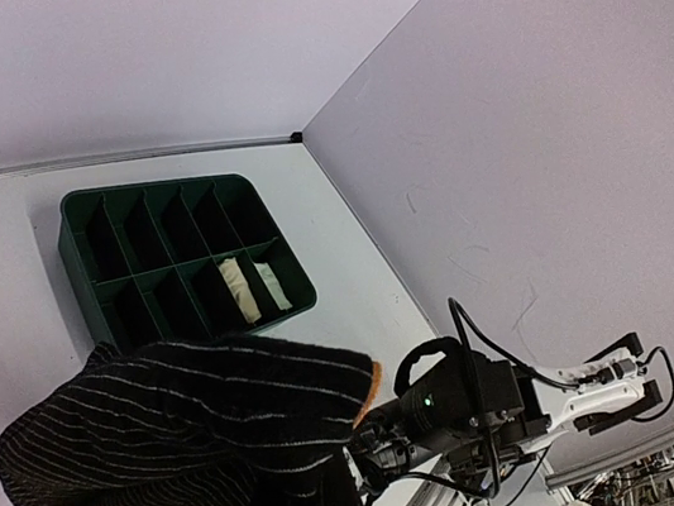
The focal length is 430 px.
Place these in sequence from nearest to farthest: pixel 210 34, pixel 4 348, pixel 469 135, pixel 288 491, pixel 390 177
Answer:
pixel 288 491
pixel 4 348
pixel 210 34
pixel 469 135
pixel 390 177

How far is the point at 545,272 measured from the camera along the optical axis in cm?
79.3

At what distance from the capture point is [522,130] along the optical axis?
2.456 feet

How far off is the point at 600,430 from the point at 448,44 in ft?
2.391

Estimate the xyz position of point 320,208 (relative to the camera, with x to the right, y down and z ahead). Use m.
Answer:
(-0.034, -0.094, 0.897)

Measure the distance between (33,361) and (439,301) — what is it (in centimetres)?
79.3

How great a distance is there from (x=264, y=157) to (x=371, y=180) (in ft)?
0.817

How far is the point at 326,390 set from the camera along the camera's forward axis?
0.079 metres

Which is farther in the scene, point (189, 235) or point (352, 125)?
point (352, 125)

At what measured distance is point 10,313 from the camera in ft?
1.285

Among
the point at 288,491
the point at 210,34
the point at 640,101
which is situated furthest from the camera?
the point at 640,101

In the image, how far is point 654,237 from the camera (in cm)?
64.9

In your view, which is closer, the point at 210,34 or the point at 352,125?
the point at 210,34

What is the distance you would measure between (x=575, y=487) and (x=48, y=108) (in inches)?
56.86

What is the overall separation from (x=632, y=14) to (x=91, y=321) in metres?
0.961

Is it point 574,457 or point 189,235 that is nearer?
point 189,235

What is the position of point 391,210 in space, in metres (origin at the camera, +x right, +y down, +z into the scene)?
(0.122, -0.094, 0.958)

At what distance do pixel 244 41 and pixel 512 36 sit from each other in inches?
19.65

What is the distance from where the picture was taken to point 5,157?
0.462m

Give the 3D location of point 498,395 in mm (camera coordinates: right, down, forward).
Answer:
(104, 91, 253)

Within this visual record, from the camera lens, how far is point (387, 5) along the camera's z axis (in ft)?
2.426

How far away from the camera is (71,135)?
1.728 feet

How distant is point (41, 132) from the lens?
0.478 meters
